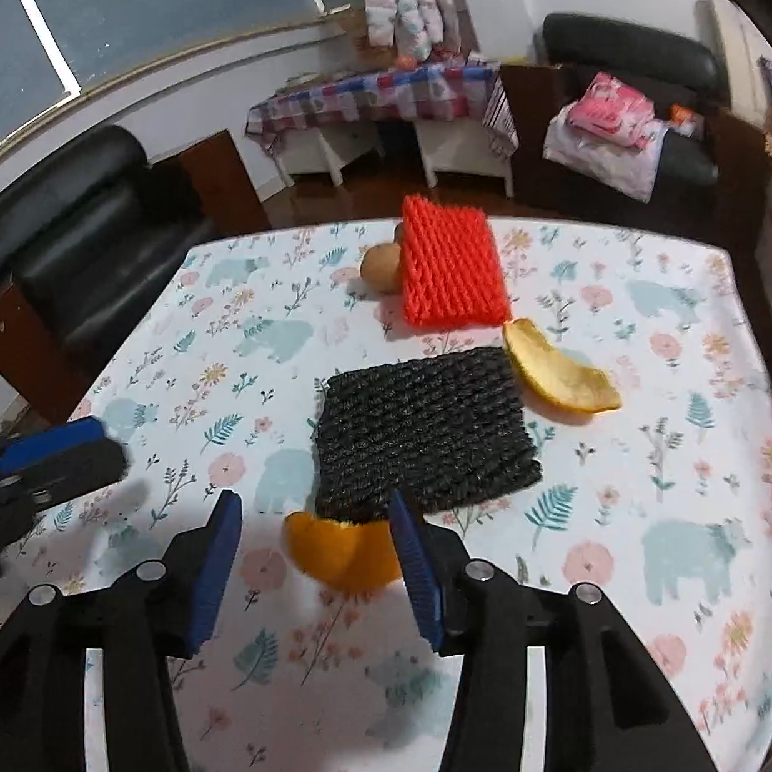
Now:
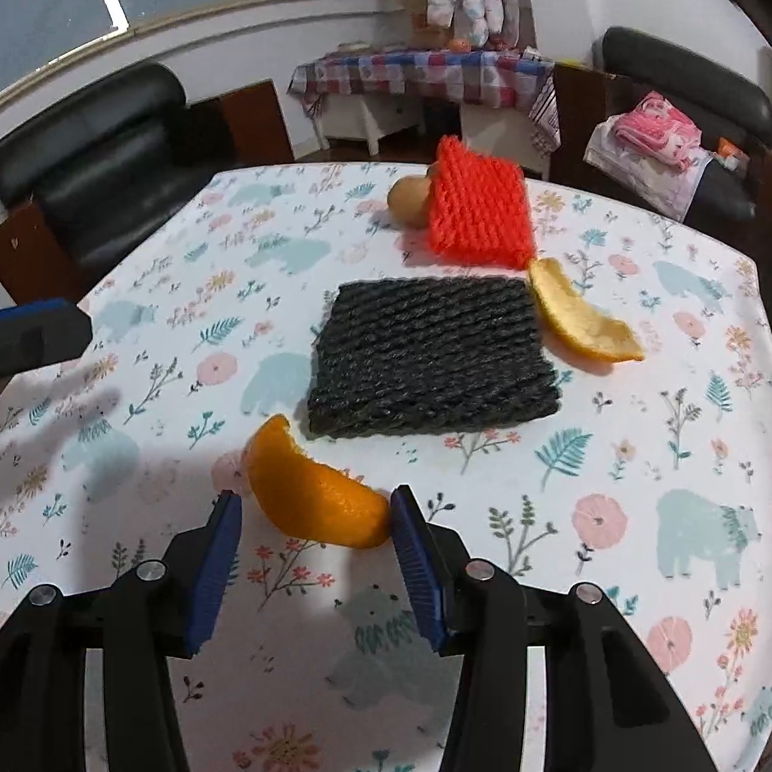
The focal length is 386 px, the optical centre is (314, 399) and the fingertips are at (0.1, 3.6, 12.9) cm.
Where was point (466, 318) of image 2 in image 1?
[449, 399]
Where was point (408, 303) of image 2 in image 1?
[394, 391]
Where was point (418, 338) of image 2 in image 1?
[407, 425]
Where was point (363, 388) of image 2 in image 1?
[363, 486]
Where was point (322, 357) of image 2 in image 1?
[322, 454]
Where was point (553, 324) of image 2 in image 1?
[532, 385]
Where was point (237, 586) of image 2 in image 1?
[281, 666]
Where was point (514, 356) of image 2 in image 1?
[498, 432]
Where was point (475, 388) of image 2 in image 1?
[462, 474]
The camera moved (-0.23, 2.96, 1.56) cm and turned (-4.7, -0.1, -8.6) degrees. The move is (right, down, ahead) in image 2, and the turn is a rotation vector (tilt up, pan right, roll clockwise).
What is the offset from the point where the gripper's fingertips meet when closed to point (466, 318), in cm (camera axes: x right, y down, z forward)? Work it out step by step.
Same point in image 1: (449, 399)
Lens distortion: too large to triangulate
Depth by eye ≈ 15.4 cm
Right of the camera ≈ 6.5 cm
Down from the camera ≈ -3.5 cm
Offset = (right, down, depth) − fingertips = (6.5, -3.5, 15.4) − (0.1, 3.6, 12.9) = (6.4, -7.1, 2.5) cm
Between the fingers? no
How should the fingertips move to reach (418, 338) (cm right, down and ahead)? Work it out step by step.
Same point in image 1: (407, 425)
Lens distortion: small
Corrected for the turn = (407, 425) rotated by (4.7, 0.1, 8.6) degrees = (405, 407)
Parallax in y = 407 − 338 = 69 px
Pixels from centre = 407 − 399 = 8 px
Depth = (focal length × move down − pixels from centre × move ahead) / parallax = (386 × 2.96 − 8 × 1.56) / 69 = (1142.56 − 12.48) / 69 = 1130.08 / 69 = 16.4 cm
Right of the camera ≈ 4.6 cm
Down from the camera ≈ -2.7 cm
Offset = (right, down, depth) − fingertips = (4.6, -2.7, 16.4) − (0.1, 3.6, 12.9) = (4.5, -6.3, 3.5) cm
Between the fingers? no
